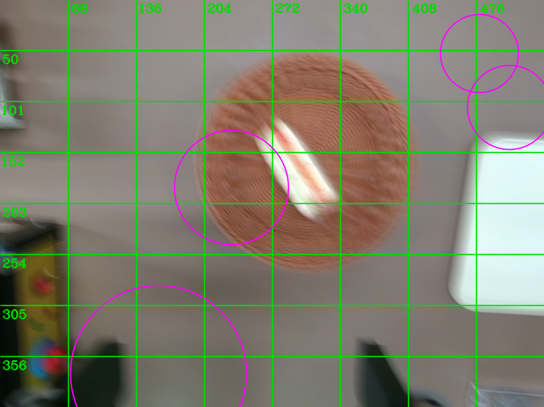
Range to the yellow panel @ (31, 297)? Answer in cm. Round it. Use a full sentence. The photo places the yellow panel @ (31, 297) at a depth of 57 cm.
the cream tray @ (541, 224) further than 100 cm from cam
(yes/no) No.
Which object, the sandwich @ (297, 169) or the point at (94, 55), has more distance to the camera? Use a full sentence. Of the two, the sandwich @ (297, 169) and the point at (94, 55), the farther is the point at (94, 55).
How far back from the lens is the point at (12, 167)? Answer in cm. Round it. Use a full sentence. The camera is separated from the point at (12, 167) by 63 cm.
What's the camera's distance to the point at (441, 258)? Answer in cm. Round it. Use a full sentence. The scene depth at the point at (441, 258) is 62 cm.
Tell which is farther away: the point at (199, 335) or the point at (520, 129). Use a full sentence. Checking the point at (199, 335) against the point at (520, 129), the farther from the camera turns out to be the point at (199, 335).
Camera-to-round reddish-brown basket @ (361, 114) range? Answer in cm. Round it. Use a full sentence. The estimated depth of the round reddish-brown basket @ (361, 114) from the camera is 57 cm.
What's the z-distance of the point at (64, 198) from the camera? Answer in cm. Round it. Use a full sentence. Relative to the camera, the point at (64, 198) sits at a depth of 64 cm.
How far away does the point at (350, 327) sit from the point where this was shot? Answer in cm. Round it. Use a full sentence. Measured from the camera, the point at (350, 327) is 65 cm away.
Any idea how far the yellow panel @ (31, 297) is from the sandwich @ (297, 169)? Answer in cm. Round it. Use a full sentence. Between the yellow panel @ (31, 297) and the sandwich @ (297, 169), the distance is 43 cm.
